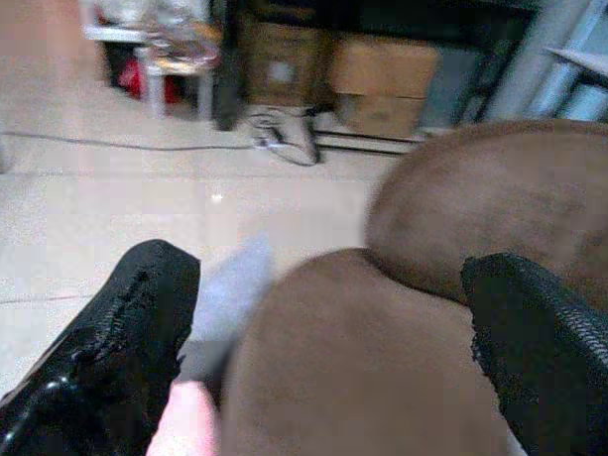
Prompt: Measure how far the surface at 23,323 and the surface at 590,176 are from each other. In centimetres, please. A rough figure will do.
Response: 122 centimetres

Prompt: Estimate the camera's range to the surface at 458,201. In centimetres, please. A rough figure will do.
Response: 66 centimetres

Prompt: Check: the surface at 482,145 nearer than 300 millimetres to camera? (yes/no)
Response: no

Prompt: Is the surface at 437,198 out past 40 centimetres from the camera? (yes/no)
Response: yes

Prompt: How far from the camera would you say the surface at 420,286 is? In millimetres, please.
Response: 738 millimetres

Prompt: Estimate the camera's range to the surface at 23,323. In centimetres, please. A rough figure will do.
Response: 99 centimetres

